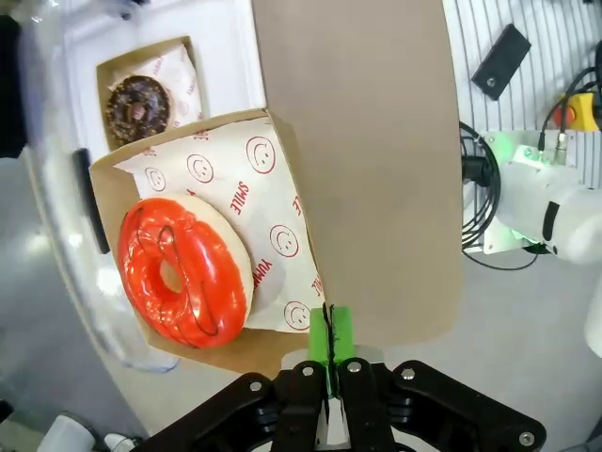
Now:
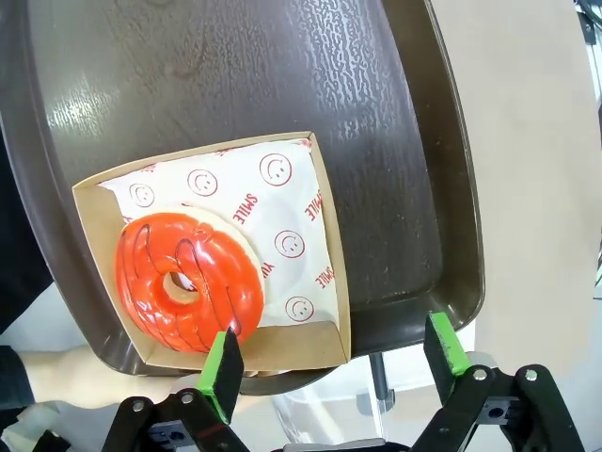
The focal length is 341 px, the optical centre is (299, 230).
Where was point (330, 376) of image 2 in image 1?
hidden
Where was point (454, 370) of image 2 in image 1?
on the gripper
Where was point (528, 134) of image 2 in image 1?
[345, 48]
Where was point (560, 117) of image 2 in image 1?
[389, 32]
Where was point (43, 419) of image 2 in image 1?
out of view
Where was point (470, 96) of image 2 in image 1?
[278, 14]
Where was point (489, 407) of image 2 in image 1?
on the gripper
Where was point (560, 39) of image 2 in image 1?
out of view
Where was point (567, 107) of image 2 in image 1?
[400, 24]
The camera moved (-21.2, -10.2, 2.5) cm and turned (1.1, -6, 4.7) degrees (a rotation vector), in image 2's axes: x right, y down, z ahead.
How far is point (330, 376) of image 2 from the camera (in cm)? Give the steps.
Same point in image 1: hidden, so can't triangulate
Depth by eye ≈ 49.3 cm
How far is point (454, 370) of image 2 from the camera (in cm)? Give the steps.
Same point in image 1: it moves with the camera, so can't triangulate
Depth by eye ≈ 9.7 cm
